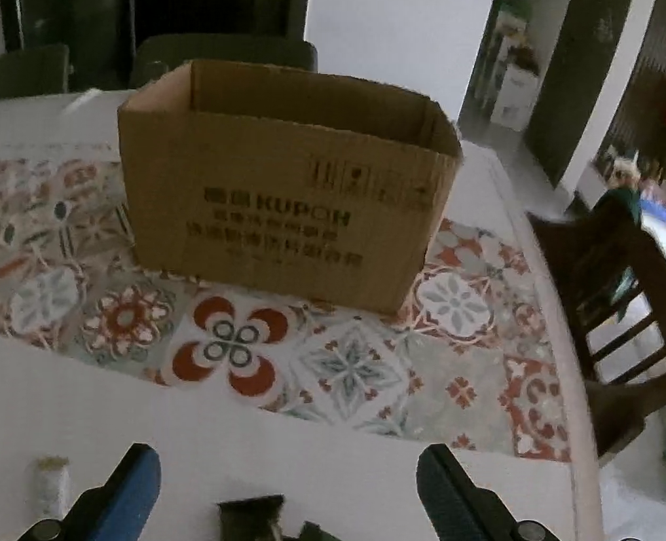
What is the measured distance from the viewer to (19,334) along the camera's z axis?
10.24 inches

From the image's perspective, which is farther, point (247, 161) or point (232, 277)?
point (232, 277)

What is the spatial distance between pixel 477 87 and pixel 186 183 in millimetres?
3978

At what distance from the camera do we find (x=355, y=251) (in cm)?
29.5

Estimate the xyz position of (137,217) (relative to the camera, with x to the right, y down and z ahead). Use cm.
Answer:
(-15.2, -4.6, 29.3)

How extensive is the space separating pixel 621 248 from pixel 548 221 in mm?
139

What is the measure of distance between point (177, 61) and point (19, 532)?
31.24 inches

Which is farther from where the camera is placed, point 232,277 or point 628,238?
point 628,238

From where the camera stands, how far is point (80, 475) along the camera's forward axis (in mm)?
195

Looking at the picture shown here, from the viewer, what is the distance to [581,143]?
7.401 ft

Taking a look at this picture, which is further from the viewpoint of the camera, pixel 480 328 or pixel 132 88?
pixel 132 88

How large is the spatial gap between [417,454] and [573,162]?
2.78 m

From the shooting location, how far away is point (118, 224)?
37.7 centimetres

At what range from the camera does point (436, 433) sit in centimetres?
26.9

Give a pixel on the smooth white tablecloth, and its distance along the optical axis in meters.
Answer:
(21, 423), 0.208 meters

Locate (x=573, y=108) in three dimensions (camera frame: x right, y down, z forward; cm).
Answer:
(174.9, -123.8, 239.6)

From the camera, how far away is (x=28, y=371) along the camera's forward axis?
23.9 cm

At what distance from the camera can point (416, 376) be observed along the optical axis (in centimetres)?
30.3

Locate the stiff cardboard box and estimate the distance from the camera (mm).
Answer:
[290,194], 268 mm
